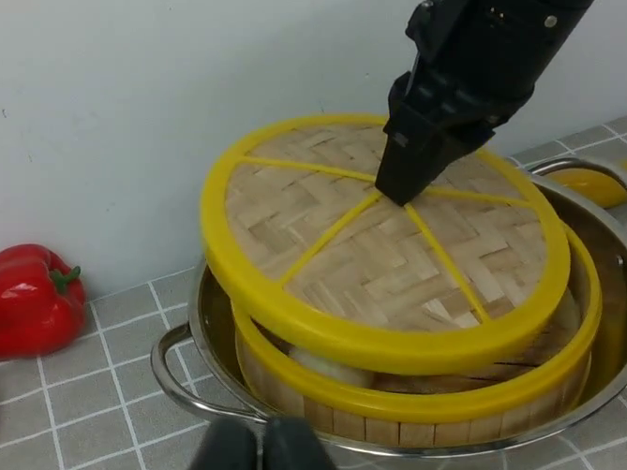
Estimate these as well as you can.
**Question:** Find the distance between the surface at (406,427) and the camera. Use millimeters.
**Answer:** 438 mm, roughly.

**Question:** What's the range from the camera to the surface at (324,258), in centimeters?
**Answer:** 45.4 cm, roughly.

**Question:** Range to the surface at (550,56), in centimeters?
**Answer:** Close to 39.4 cm.

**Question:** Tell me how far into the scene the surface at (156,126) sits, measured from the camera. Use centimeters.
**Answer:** I'd say 58.2 cm.

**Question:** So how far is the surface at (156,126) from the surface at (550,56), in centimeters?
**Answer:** Close to 28.4 cm.

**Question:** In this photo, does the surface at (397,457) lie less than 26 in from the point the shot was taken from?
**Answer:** Yes

